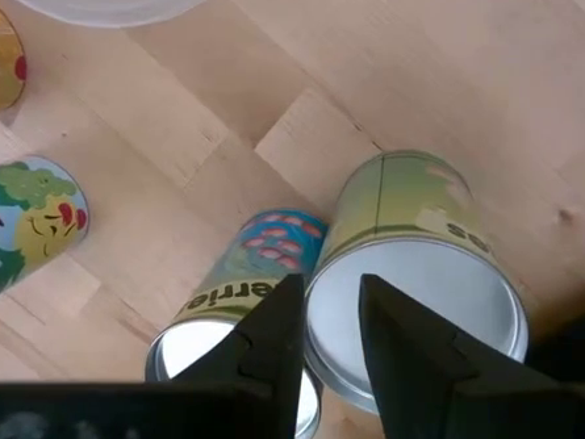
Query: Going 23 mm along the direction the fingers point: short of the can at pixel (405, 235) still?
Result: no
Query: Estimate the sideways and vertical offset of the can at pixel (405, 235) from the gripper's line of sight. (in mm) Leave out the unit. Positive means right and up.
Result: 19, 9
